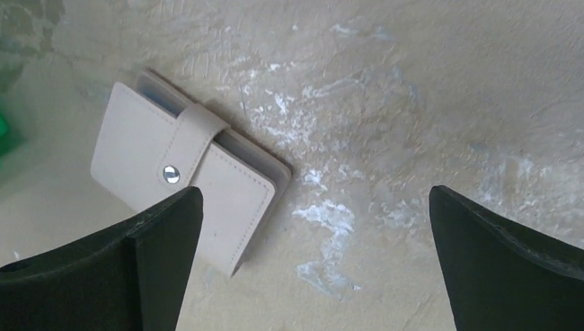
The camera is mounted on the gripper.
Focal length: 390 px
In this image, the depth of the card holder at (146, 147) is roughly 21.5 centimetres.
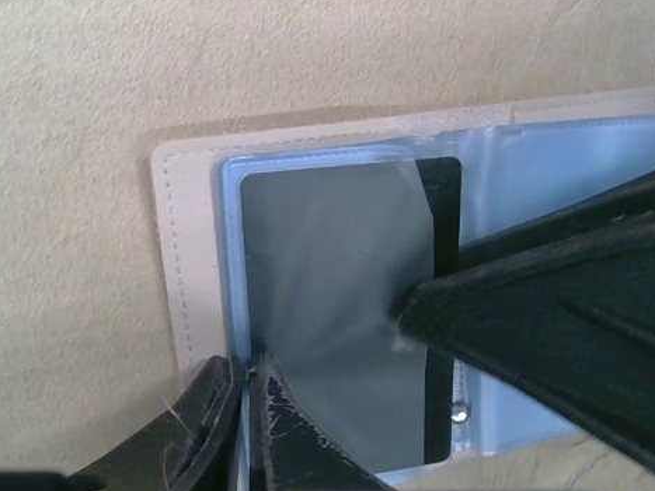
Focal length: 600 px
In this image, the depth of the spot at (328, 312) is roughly 15.4 centimetres.
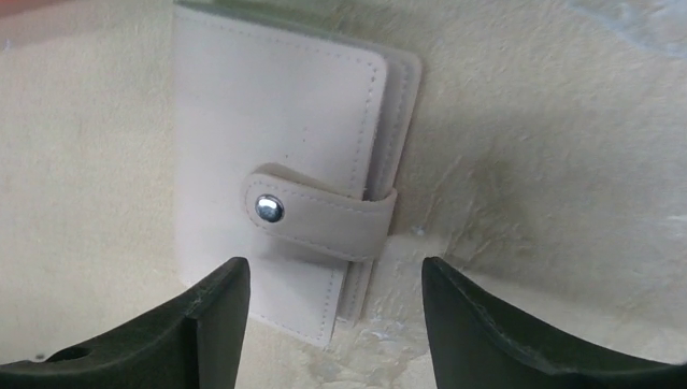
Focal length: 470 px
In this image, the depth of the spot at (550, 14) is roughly 11.9 centimetres.
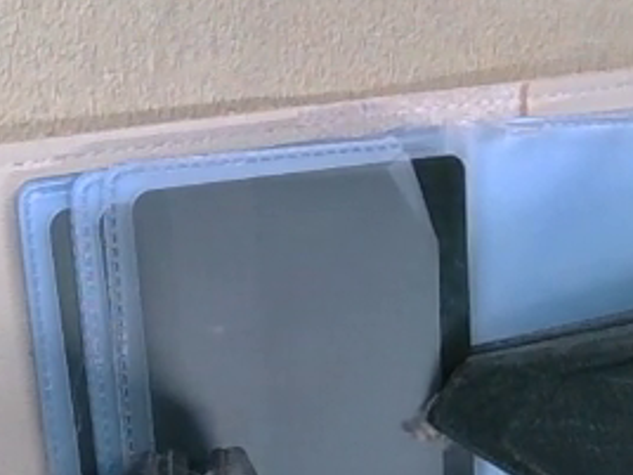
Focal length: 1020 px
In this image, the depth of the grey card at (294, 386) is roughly 16.3 centimetres.
